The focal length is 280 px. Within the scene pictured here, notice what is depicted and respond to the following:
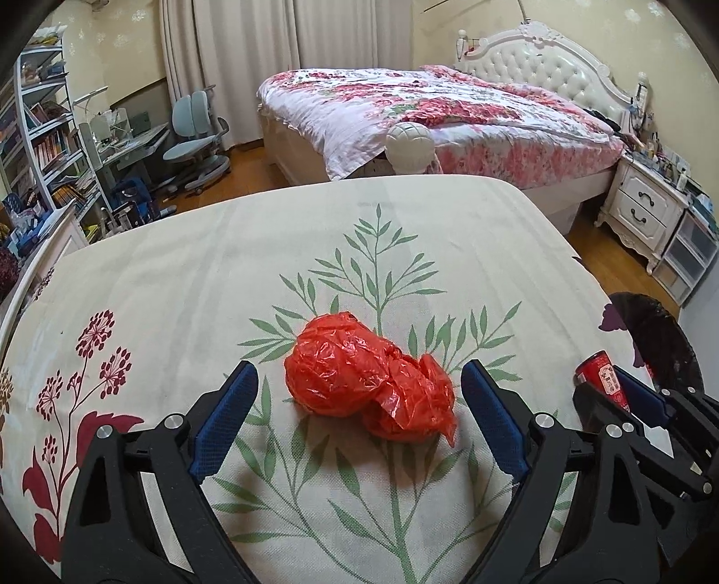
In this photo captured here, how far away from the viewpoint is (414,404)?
3.63 inches

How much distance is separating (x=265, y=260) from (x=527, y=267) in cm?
20.2

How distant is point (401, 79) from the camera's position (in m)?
1.062

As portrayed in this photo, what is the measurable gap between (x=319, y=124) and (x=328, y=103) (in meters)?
0.145

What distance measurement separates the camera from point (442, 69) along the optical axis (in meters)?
1.726

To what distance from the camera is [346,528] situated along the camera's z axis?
0.085 meters

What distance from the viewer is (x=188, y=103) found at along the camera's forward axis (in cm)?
151.7

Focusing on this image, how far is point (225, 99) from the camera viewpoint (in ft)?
6.135

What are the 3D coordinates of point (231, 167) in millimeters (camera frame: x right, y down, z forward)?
(-1114, -1061, 2046)

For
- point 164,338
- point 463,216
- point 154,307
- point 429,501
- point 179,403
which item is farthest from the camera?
point 463,216

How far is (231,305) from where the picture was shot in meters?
0.173

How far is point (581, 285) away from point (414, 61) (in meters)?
3.385

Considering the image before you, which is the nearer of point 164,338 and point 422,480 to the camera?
point 422,480

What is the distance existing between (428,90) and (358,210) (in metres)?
0.896

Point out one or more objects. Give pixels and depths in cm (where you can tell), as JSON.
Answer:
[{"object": "crumpled red plastic bag", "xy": [369, 377], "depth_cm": 9.6}, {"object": "floral tablecloth", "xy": [405, 215], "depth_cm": 23.2}, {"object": "desk chair", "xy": [193, 134], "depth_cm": 173.8}, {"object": "nightstand", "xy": [643, 206]}, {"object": "bottle", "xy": [600, 377]}, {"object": "bed", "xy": [450, 112], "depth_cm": 52.1}]

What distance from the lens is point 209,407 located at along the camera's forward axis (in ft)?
0.255

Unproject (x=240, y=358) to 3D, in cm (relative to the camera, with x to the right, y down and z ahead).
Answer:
(-6.9, 3.9, 14.5)

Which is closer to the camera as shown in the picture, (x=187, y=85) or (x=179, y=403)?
(x=179, y=403)
